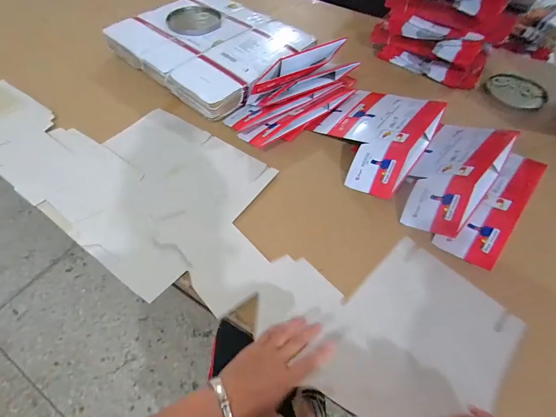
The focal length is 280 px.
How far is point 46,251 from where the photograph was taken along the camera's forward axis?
1.304 metres

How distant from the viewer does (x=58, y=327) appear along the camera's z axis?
3.673ft

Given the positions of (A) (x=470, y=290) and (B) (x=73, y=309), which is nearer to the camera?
(A) (x=470, y=290)

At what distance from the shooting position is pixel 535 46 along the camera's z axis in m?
1.507

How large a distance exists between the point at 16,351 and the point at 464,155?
1584 millimetres

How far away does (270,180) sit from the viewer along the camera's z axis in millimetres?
648

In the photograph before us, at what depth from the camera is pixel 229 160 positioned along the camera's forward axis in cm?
67.8

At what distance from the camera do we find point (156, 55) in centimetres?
80.0

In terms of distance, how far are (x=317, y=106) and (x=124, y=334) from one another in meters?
1.084

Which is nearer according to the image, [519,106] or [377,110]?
[377,110]

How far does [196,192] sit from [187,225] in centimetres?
8.5

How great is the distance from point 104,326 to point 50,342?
7.38 inches

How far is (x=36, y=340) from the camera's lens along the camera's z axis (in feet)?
3.602

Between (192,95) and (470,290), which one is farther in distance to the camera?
(192,95)

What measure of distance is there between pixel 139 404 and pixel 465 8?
1539mm

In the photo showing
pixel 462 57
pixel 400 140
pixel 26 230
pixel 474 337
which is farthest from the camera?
pixel 26 230

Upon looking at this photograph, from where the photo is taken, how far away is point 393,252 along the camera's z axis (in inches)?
21.45

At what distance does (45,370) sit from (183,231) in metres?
0.952

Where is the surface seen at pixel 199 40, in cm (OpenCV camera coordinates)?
(-22.8, -48.7, 82.6)

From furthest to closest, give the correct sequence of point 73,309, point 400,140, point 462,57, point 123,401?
point 73,309 > point 123,401 > point 462,57 > point 400,140

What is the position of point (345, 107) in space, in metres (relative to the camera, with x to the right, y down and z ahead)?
(0.186, -0.278, 0.772)

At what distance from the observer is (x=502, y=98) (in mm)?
856

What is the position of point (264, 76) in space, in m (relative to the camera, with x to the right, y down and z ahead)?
(-0.034, -0.339, 0.727)
